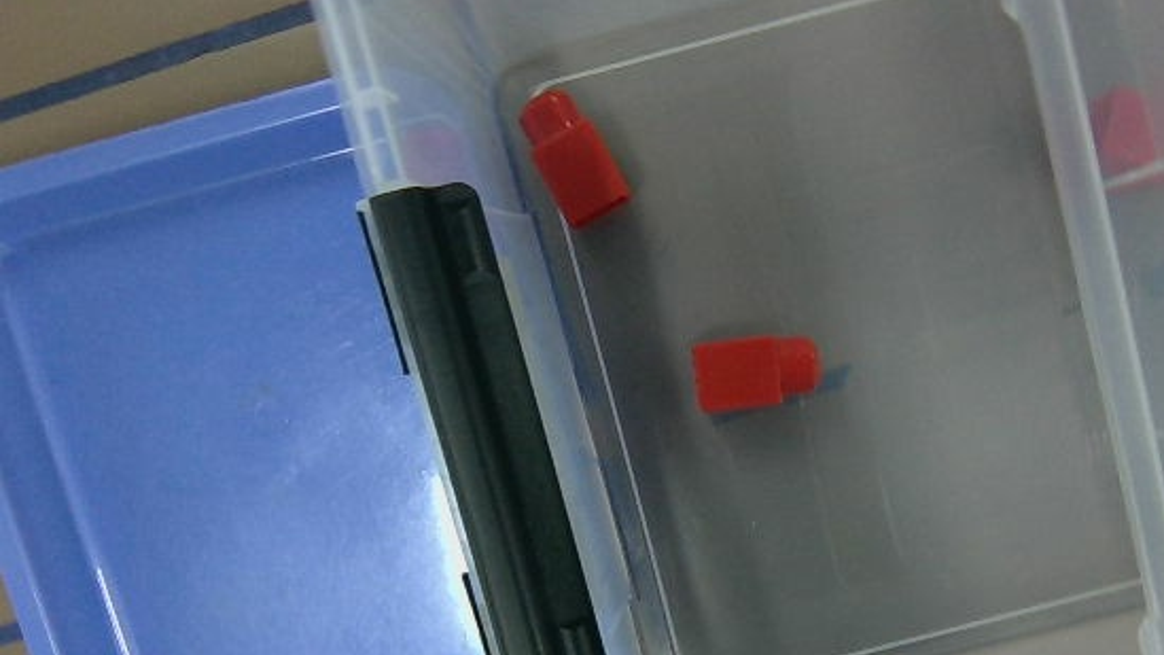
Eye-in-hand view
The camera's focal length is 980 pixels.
Question: How long is the red block at (586, 185) from one end to the other? Report lengths in centimeters. Just the number.
Answer: 5.8

Question: how wide would u say the red block at (586, 185) is
Report lengths in centimeters. Just the number.
Answer: 3.0

Question: What depth does the camera see the red block at (586, 185) at? Report lengths in centimeters. Just the number.
Answer: 43.1

